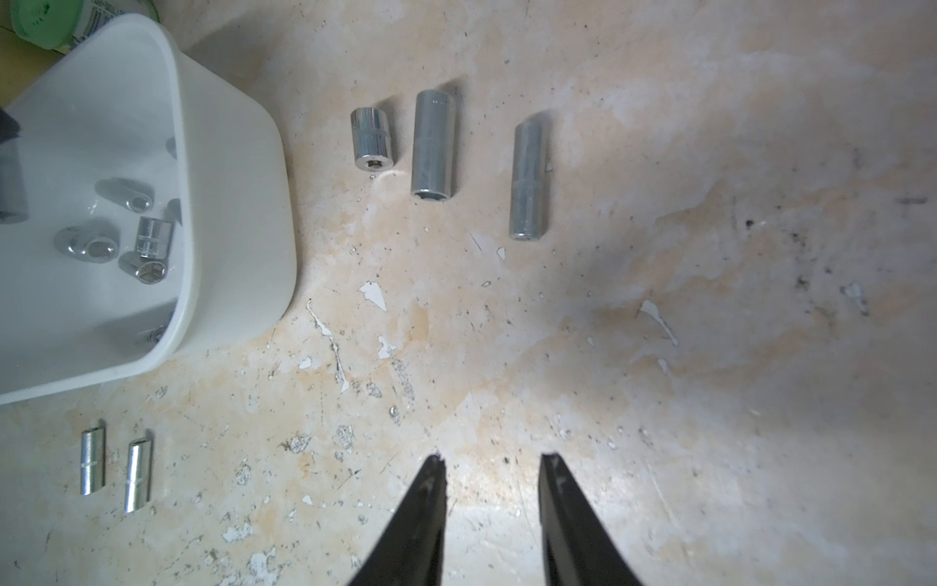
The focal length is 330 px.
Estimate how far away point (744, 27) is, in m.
0.132
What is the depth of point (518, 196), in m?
0.148
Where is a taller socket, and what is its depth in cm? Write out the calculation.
Pixel: (434, 127)
Opposite edges: (413, 143), (453, 146)
Span in pixels = √((453 - 413)² + (146 - 143)²) = 40 px
Physical span ≈ 1.9 cm
Depth = focal length · physical span / span in pixels = 330 · 1.9 / 40 = 15.7 cm
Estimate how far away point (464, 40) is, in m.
0.172
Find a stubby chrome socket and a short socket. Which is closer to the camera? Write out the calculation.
Stubby chrome socket: pixel (141, 446), depth ≈ 24.7 cm
Short socket: pixel (369, 118), depth ≈ 16.9 cm
Comparison: 16.9 < 24.7
Closer: short socket
